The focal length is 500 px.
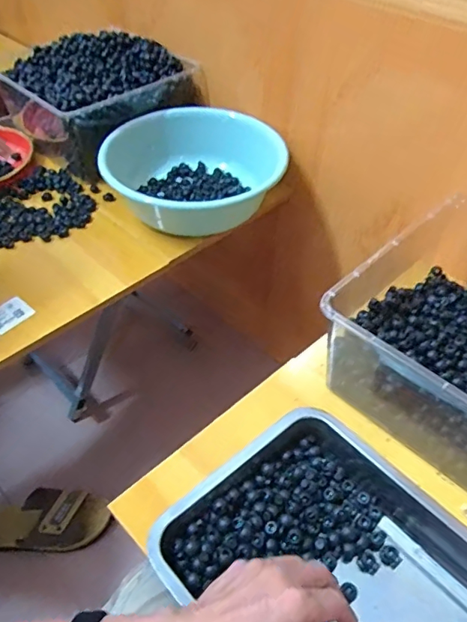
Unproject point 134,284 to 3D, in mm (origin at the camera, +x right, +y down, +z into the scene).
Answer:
(-151, -39, 755)

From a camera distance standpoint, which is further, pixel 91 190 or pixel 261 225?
pixel 261 225

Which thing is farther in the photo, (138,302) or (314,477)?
(138,302)

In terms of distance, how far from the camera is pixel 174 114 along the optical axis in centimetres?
93.0

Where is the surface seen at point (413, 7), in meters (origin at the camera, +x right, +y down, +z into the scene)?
(0.223, -0.378, 0.661)

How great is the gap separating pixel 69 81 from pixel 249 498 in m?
0.835

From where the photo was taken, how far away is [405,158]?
75.6cm

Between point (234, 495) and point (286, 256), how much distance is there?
0.789 m

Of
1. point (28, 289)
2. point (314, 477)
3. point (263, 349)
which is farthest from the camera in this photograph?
point (263, 349)

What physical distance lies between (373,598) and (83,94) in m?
0.897

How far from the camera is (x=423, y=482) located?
543 millimetres

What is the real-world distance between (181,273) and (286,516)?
2.505ft

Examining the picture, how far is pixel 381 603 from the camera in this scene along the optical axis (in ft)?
1.513

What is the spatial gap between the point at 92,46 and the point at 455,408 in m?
0.929

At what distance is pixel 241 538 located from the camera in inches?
18.56

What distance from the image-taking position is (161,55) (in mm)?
989

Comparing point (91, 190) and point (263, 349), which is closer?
point (91, 190)

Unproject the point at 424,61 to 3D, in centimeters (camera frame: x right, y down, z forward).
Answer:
(24.6, -32.3, 68.4)

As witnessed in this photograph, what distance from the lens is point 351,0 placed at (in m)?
0.705

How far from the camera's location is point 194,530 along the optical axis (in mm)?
478

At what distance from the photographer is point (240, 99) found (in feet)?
3.331

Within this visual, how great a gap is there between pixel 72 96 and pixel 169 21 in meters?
0.326

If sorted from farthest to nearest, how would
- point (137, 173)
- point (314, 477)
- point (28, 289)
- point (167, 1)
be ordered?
point (167, 1)
point (137, 173)
point (28, 289)
point (314, 477)
